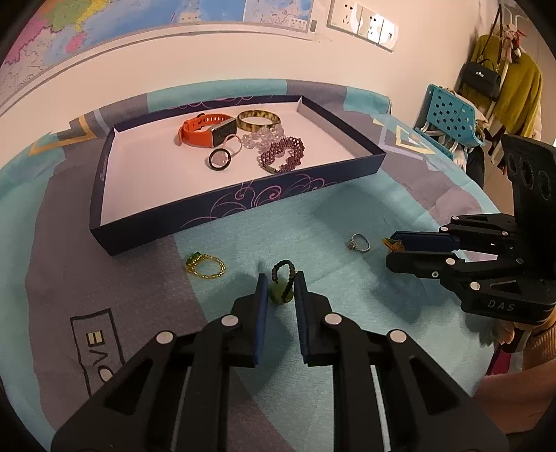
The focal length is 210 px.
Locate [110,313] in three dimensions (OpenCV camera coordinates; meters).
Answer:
(-0.111, 0.058, 0.099)

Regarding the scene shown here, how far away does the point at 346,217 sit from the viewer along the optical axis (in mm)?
185

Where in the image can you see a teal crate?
(452,118)

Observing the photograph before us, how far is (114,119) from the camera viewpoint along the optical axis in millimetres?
225

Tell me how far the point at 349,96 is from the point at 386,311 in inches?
19.26

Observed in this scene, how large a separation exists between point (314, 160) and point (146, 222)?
186 millimetres

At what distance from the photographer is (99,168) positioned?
141mm

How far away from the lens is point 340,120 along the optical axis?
26.8 centimetres

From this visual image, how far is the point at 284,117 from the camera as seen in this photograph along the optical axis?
0.990 feet

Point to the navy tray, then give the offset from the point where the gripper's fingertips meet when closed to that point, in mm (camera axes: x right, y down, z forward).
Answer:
[240, 205], offset (-30, -49, 34)

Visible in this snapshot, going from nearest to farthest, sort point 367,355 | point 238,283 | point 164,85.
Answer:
point 367,355, point 238,283, point 164,85

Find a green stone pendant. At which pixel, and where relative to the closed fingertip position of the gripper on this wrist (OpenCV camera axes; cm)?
(280,294), offset (0.1, 0.8, -0.3)

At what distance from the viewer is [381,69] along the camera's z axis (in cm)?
42.4

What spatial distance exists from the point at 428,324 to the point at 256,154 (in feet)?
0.765

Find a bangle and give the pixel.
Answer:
(259,120)

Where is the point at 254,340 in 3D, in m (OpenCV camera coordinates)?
(-0.009, 0.043, 0.071)

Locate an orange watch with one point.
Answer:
(205, 130)

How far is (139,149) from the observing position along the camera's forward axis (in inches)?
8.12

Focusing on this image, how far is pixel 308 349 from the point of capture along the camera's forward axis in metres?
0.067

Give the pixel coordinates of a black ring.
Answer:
(220, 160)

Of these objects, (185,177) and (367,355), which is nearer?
(367,355)

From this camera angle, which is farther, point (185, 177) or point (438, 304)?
point (185, 177)

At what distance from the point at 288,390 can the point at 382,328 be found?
75 millimetres
